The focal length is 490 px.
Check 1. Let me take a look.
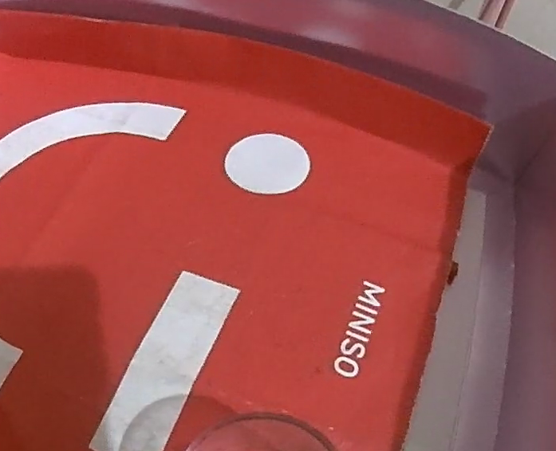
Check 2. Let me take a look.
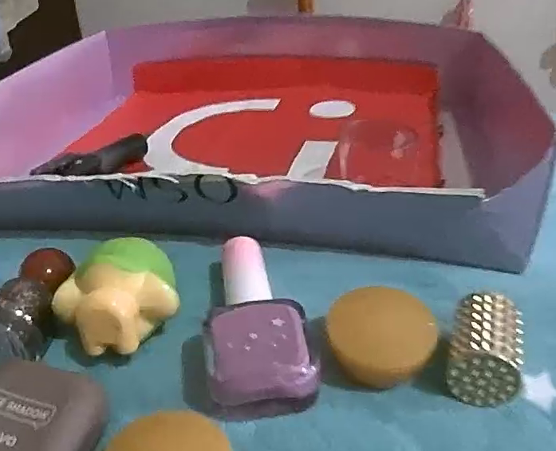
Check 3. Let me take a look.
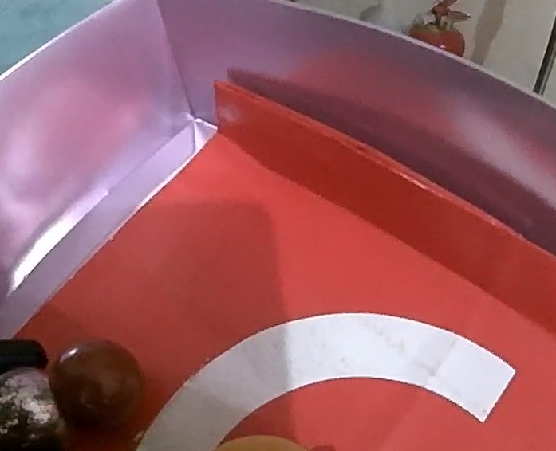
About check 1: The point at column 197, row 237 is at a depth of 7 in.
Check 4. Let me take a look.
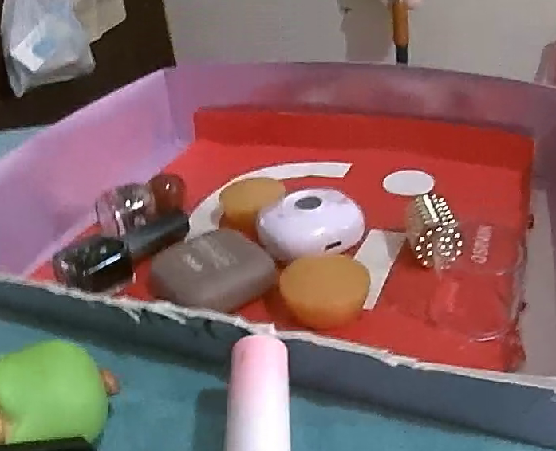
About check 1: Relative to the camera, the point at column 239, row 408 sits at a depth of 5 in.
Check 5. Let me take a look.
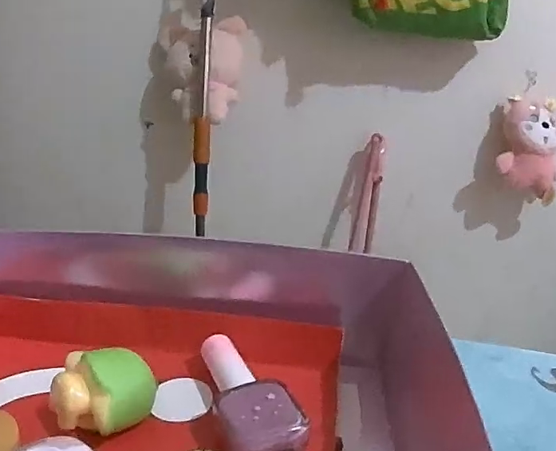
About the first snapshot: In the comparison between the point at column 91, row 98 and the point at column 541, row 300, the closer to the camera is the point at column 541, row 300.
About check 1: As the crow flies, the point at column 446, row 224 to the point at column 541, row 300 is 2 in.
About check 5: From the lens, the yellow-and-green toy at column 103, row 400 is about 7 in away.
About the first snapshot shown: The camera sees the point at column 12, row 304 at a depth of 6 in.
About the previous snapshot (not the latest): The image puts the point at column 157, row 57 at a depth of 54 in.
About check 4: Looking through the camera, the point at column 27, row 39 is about 33 in away.
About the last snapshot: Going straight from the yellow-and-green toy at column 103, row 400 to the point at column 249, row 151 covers 40 in.
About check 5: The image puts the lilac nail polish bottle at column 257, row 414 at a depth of 7 in.
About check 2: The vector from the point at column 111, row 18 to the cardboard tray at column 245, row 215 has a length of 54 in.
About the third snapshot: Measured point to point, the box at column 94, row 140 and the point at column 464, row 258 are 5 in apart.
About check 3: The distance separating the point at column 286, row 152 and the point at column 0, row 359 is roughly 4 in.
